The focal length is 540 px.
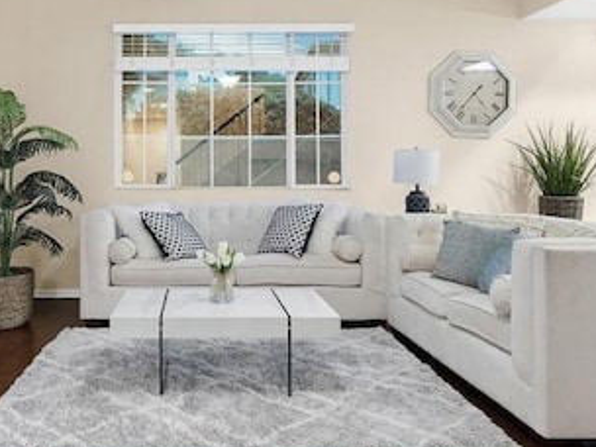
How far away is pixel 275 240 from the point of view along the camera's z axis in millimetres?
4290

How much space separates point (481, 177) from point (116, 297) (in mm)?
3463

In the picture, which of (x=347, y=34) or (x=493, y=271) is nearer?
(x=493, y=271)

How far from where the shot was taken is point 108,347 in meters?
3.30

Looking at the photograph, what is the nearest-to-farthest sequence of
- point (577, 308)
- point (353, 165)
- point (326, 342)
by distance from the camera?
point (577, 308)
point (326, 342)
point (353, 165)

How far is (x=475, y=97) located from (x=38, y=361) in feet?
14.2

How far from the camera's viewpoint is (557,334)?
242cm

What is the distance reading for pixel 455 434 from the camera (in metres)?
2.55

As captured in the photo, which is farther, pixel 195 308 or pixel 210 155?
pixel 210 155

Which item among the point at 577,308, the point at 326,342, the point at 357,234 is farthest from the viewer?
the point at 357,234

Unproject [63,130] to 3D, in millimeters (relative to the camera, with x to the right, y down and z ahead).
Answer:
(-2115, -835, 4540)

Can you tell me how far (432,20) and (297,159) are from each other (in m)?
1.75

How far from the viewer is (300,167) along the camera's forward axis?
17.0ft

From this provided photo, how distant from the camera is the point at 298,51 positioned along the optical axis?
16.4ft

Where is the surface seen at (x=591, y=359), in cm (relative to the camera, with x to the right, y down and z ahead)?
(109, 51, 246)

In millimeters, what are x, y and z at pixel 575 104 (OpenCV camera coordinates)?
(2433, -1114, 5501)

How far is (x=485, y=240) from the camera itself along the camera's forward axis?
3415mm

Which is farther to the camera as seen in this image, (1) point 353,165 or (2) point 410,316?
(1) point 353,165

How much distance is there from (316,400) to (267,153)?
2812mm

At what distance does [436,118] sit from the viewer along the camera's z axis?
5.26 meters

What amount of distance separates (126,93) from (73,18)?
824 millimetres

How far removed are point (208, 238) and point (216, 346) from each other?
4.07 ft

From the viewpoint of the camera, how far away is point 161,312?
2620 millimetres
